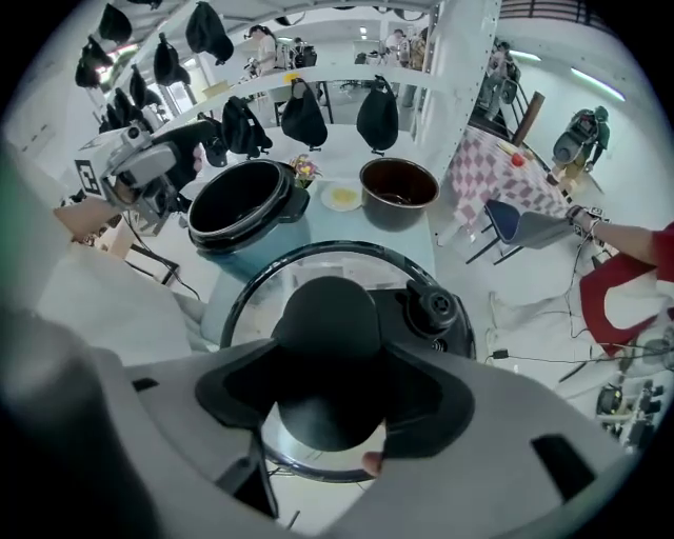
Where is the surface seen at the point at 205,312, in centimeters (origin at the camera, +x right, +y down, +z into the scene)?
(-37.7, 13.9, 38.0)

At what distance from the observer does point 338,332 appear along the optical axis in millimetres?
95

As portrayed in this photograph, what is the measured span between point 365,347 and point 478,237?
1768mm

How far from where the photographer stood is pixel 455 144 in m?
0.434

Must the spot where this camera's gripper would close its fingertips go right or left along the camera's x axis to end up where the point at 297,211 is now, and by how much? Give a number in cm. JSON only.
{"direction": "left", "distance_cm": 5.6}

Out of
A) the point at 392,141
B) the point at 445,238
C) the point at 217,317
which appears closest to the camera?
the point at 217,317

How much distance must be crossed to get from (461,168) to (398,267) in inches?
45.51

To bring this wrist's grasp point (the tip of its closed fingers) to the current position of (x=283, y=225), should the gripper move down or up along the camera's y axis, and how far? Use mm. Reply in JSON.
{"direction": "up", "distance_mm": 123}

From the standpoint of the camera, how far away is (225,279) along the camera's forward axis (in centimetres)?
42.0

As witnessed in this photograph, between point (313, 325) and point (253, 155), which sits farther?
point (253, 155)

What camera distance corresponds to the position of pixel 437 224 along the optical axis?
1227mm

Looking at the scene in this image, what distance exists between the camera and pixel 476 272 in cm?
106.5

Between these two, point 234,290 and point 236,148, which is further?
point 236,148

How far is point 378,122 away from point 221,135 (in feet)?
2.175

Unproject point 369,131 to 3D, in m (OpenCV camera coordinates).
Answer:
(0.116, -0.451, 0.437)

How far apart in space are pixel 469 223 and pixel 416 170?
0.644 metres

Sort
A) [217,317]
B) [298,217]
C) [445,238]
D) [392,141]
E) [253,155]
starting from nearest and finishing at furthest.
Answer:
[298,217] → [217,317] → [392,141] → [253,155] → [445,238]

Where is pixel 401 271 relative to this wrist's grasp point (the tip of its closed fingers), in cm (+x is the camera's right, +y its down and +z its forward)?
(7.8, -4.6, 5.3)

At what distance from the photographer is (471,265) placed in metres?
1.090

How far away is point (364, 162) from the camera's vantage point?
64.0cm

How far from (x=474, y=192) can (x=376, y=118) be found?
69.6cm

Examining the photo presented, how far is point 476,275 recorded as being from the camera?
1054 millimetres

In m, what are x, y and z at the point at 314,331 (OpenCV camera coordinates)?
(-0.013, 0.042, 0.095)

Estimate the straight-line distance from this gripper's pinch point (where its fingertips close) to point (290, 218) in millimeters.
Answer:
210

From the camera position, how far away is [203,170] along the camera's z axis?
689mm

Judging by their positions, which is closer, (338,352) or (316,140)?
(338,352)

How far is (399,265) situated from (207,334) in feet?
1.657
